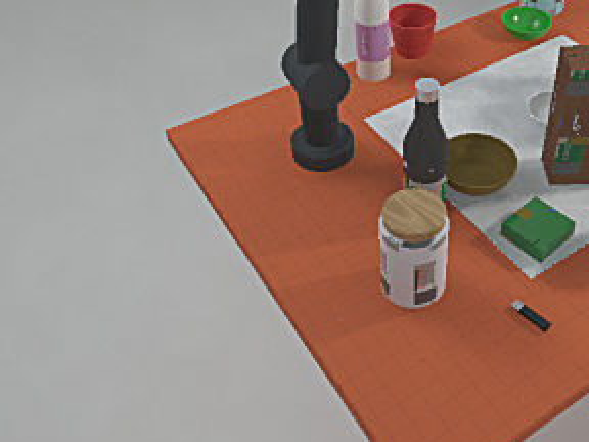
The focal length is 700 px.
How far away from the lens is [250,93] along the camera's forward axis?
275.1 centimetres

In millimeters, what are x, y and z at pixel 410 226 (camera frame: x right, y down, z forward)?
(133, 7, 808)

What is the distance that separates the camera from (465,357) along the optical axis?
2.766 feet

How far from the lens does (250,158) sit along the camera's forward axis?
3.720ft

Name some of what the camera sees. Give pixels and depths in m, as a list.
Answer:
- bottle (371,21): 1.155 m
- bowl (526,21): 1.319 m
- jar (414,248): 0.811 m

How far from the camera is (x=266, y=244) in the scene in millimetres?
1006

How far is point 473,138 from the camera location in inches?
41.39

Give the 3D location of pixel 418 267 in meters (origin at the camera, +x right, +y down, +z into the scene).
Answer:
(0.147, 0.055, 0.835)

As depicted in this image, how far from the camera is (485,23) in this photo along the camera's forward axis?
1.34 m

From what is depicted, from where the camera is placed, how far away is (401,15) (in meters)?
1.29

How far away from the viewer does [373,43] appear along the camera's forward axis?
1187 mm

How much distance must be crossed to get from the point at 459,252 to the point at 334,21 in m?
0.36
